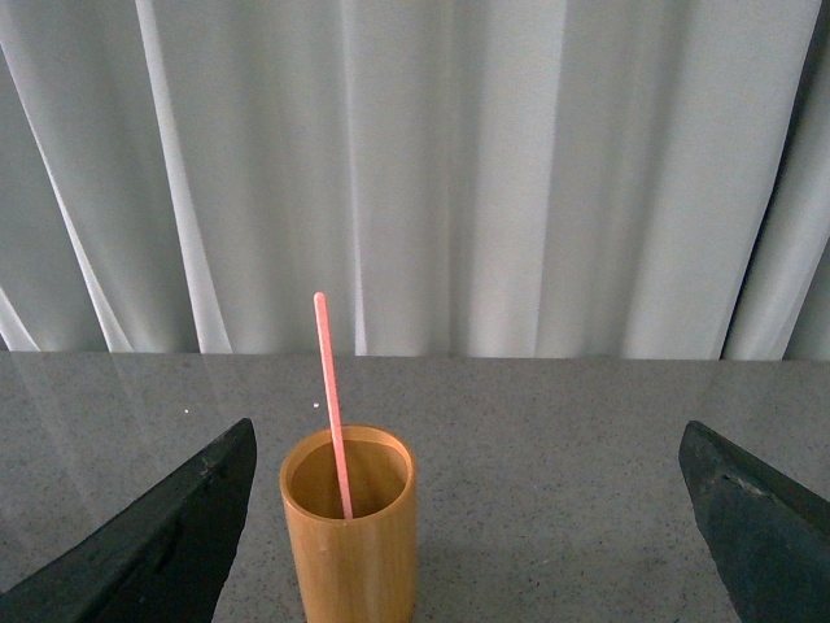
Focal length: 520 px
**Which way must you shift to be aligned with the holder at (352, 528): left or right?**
left

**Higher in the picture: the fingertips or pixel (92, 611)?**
The fingertips.

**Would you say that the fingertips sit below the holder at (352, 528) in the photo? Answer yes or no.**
No.

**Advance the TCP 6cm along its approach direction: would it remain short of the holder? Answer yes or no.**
Yes.

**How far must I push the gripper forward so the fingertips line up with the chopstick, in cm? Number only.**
18.3

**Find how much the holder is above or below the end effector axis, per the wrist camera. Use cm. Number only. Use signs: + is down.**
16.8

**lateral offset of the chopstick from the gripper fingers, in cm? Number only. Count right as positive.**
-6.1

